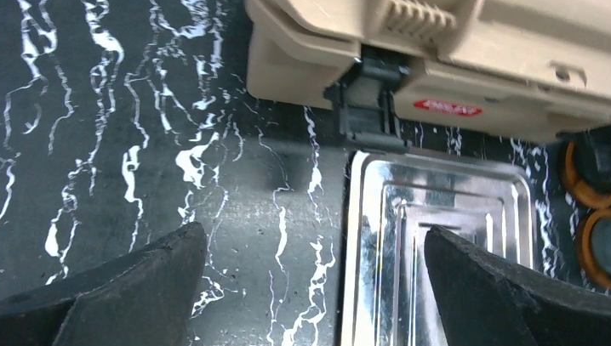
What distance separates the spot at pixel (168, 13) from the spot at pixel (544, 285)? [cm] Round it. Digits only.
40

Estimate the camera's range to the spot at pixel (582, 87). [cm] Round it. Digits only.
26

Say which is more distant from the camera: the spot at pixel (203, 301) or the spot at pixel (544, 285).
spot at pixel (203, 301)

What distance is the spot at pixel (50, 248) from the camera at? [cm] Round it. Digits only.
31

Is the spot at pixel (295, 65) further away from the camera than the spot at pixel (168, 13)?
no

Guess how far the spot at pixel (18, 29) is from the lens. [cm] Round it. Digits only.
34

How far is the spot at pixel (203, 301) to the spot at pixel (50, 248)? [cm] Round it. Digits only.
13

